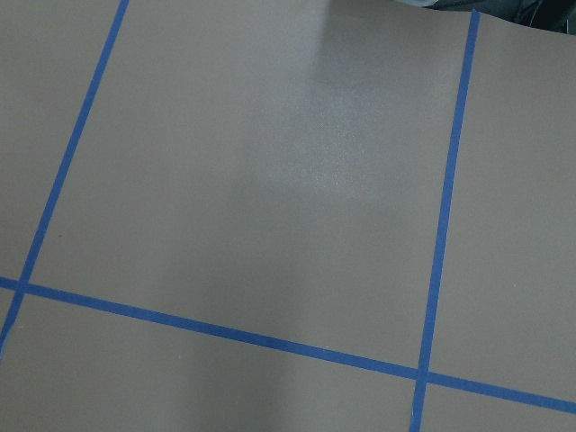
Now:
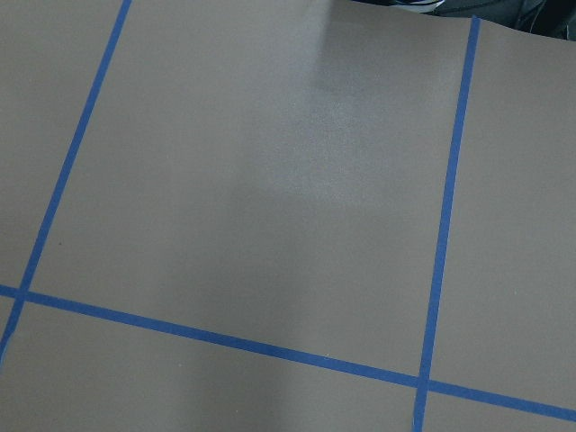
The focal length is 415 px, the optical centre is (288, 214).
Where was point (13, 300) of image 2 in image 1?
[13, 292]
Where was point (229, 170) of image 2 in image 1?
[228, 163]
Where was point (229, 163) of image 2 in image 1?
[228, 156]
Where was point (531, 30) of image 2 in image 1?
[531, 24]
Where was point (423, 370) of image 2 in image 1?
[422, 362]
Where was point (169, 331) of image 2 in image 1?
[169, 323]
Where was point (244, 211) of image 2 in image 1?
[244, 203]
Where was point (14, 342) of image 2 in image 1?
[14, 334]
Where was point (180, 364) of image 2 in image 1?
[180, 356]
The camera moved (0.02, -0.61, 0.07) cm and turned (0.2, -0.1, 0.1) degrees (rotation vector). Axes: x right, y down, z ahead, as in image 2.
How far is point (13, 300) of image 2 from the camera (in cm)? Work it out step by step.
Same point in image 1: (13, 292)
Lens distortion: small
With the camera's turn undone = (13, 292) rotated by (-0.2, 0.1, -0.1) degrees = (14, 294)
Shift in y = 294 - 300 = -6 px, too small to triangulate
Depth: about 41.3 cm
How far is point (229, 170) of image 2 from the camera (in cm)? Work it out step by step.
Same point in image 1: (228, 163)
Lens distortion: small
With the camera's turn undone = (228, 163) rotated by (-0.2, 0.1, -0.1) degrees = (229, 165)
Shift in y = 165 - 170 = -5 px, too small to triangulate
Depth: about 44.3 cm
